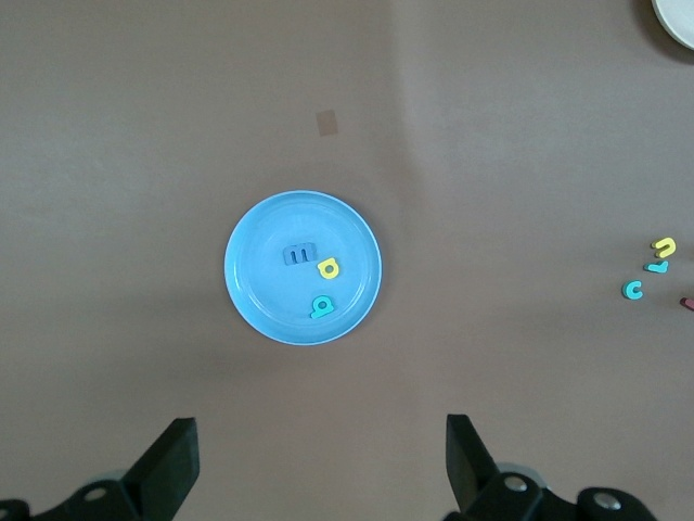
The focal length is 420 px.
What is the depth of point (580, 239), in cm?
55.5
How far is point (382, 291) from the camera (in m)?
0.561
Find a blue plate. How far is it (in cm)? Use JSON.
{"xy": [301, 259], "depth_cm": 54.8}
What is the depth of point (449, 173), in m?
0.540
